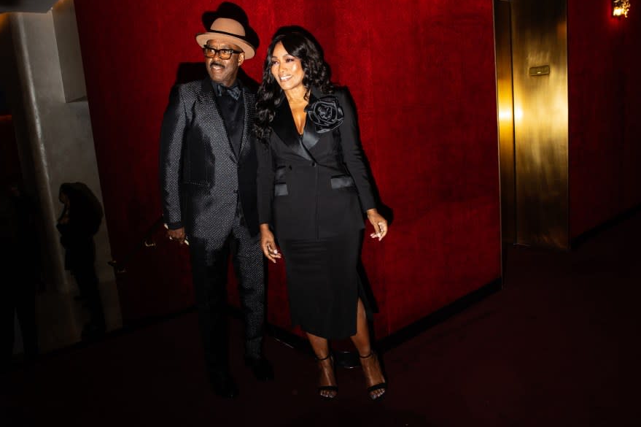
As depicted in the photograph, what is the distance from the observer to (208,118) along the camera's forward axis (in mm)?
2209

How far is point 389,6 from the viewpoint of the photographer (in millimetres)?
2496

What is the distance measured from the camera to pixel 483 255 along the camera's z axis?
3.28 metres

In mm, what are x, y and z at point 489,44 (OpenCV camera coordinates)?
(1075, -1077, 3152)

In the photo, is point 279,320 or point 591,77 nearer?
point 279,320

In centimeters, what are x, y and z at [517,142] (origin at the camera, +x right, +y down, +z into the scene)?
(166, -60, 421)

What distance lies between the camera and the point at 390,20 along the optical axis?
2.51m

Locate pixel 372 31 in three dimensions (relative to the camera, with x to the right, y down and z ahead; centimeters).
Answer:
(25, -90, 242)

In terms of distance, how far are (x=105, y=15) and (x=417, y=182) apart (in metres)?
3.31

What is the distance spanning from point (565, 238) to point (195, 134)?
3264 mm

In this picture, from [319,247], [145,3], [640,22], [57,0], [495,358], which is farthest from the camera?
[57,0]

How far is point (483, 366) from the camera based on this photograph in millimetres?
2491

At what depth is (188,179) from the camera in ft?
7.49

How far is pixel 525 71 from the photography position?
4.04 m

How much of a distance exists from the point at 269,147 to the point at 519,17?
2884 mm

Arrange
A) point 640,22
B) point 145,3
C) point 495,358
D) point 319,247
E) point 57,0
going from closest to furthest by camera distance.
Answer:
point 319,247 < point 495,358 < point 145,3 < point 640,22 < point 57,0

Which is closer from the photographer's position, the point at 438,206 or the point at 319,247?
the point at 319,247

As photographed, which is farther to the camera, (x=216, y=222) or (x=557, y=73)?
(x=557, y=73)

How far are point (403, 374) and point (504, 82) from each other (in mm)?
2711

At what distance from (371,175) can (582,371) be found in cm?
136

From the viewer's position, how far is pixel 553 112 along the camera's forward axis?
3953 millimetres

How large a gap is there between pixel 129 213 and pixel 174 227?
8.55ft

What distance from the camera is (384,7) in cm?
248
